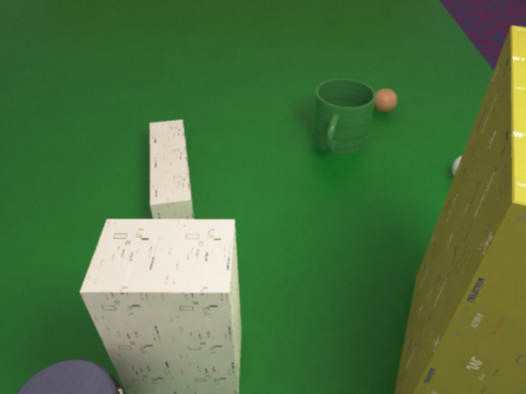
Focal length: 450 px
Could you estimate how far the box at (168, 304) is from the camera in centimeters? 30 centimeters
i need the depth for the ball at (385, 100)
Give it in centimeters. 74 centimeters
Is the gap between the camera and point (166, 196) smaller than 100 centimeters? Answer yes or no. yes
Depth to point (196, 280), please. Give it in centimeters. 30 centimeters
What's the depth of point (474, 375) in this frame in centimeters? 26 centimeters
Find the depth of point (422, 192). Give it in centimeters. 62 centimeters
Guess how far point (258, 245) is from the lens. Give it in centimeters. 54 centimeters
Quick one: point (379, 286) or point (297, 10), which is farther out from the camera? point (297, 10)
